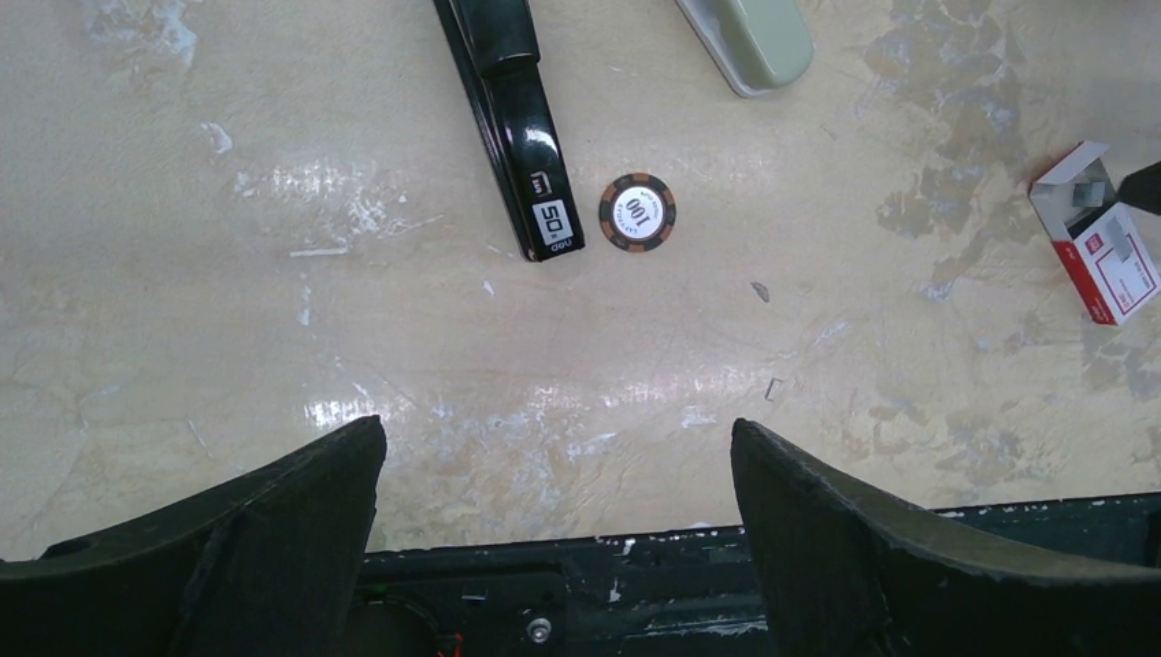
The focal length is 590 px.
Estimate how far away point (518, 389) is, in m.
0.31
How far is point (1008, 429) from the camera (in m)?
0.37
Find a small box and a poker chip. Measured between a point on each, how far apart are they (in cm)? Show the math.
Small box: pixel (1086, 219), depth ≈ 33.7 cm
Poker chip: pixel (638, 205), depth ≈ 29.9 cm
Gap across the image ≈ 26.3 cm
Depth gap = 33.7 - 29.9 = 3.8 cm
Distance = √(gap across the image² + depth gap²) = √(26.3² + 3.8²) = 26.6 cm
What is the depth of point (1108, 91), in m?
0.34
